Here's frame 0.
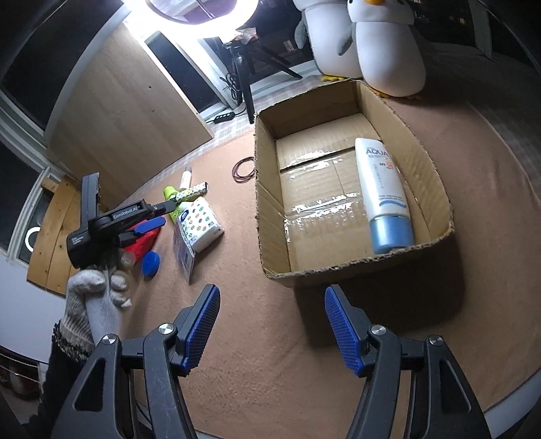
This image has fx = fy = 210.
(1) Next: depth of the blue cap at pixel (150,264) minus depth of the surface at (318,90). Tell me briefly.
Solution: The blue cap at pixel (150,264) is farther by 91 millimetres.
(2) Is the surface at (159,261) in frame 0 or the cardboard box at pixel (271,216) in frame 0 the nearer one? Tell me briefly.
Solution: The cardboard box at pixel (271,216) in frame 0 is closest.
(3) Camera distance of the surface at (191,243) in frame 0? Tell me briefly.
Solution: Maybe 282 millimetres.
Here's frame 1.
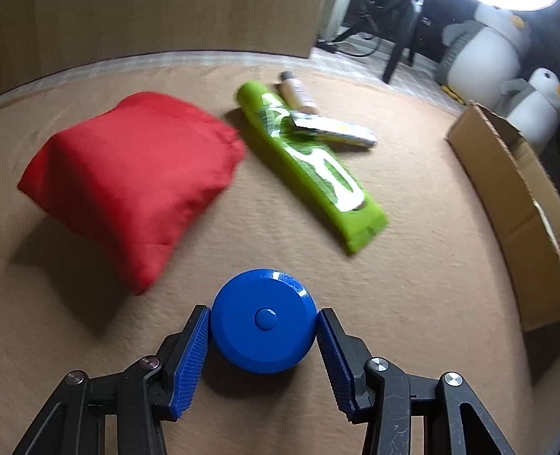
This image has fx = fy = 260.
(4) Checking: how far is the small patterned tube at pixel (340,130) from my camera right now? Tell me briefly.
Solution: 198 millimetres or so.
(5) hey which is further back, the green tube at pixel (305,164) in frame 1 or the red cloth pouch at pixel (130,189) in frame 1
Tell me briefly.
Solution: It would be the green tube.
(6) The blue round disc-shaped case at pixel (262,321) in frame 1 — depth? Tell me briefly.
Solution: Approximately 107 millimetres.
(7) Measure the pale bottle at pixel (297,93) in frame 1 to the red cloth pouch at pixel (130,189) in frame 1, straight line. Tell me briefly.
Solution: 169 millimetres or so.
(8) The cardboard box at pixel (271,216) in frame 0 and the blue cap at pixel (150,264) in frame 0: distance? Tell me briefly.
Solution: Best guess: 269 millimetres.
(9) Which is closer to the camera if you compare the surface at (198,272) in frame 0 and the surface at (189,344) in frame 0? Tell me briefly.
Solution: It's the surface at (189,344) in frame 0.
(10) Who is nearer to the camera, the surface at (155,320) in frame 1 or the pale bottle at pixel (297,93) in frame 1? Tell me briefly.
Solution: The surface at (155,320) in frame 1, by the look of it.
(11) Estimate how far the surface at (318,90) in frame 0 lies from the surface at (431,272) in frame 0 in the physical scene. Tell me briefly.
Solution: Around 282 millimetres.
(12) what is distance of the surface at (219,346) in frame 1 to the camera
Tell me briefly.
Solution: I'd estimate 105 millimetres.
